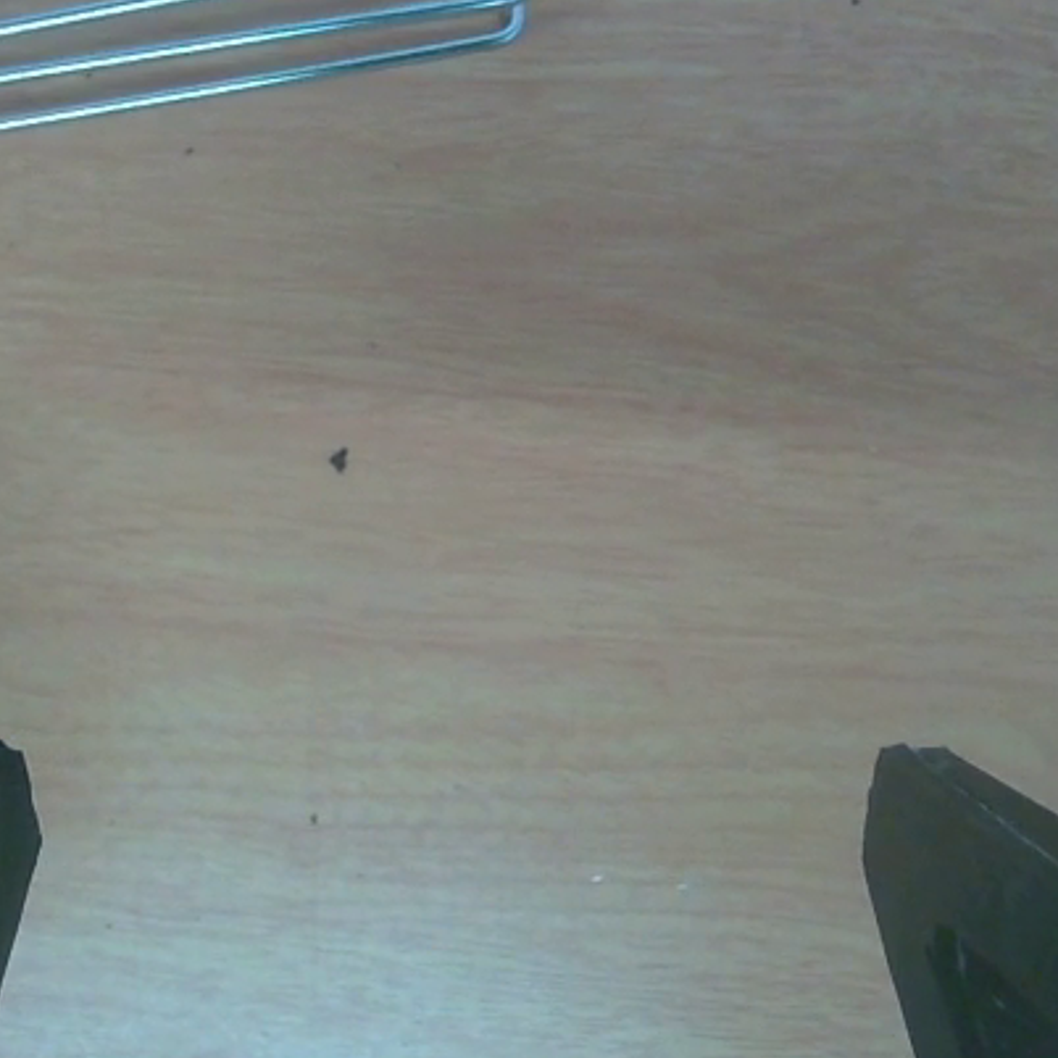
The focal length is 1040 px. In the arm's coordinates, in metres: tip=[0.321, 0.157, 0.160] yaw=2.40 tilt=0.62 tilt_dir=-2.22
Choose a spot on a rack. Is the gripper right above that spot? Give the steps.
Rack: at (251, 9)
Where the gripper would land: (498, 690)
Error right in the picture ≈ -0.062 m
Error up in the picture ≈ 0.173 m
Picture right, in the arm's axes = (cos(yaw), sin(yaw)) = (cos(2.40), sin(2.40)) = (-0.737, 0.675)
Picture up, in the arm's axes = (-sin(yaw), cos(yaw)) = (-0.675, -0.737)
Move = error right * picture right + error up * picture up = -0.062 * (-0.737, 0.675) + 0.173 * (-0.675, -0.737) = (-0.071, -0.169) m
Target = tip + move = (0.321, 0.157) + (-0.071, -0.169) = (0.250, -0.012) m
Distance to move = sqrt((-0.071)^2 + (-0.169)^2) = 0.183 m
Lined up (within 0.02 m)? 0.183 >= 0.02, so no
